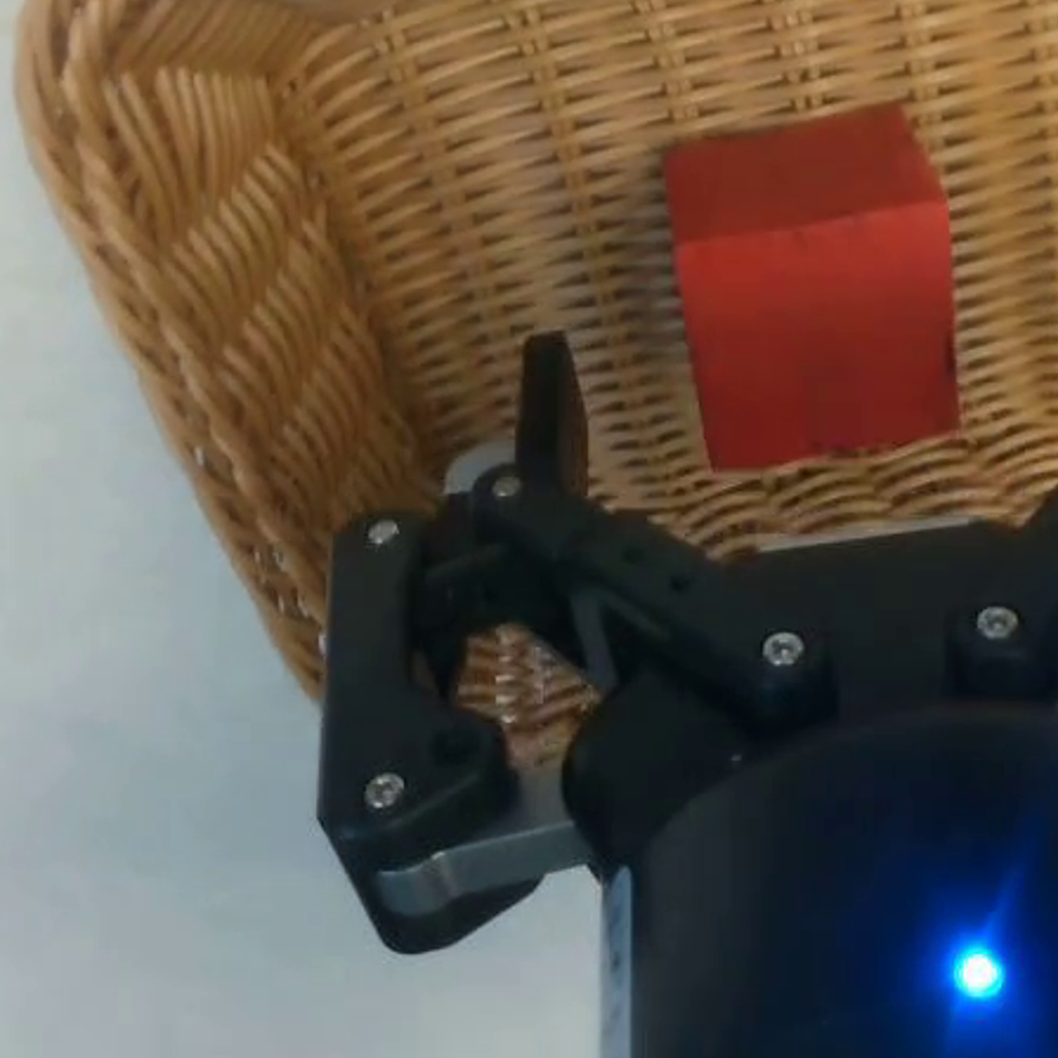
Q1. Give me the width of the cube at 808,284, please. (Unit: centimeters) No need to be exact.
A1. 5

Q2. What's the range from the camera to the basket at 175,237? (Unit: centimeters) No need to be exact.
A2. 26

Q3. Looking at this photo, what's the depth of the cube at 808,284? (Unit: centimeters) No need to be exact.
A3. 26

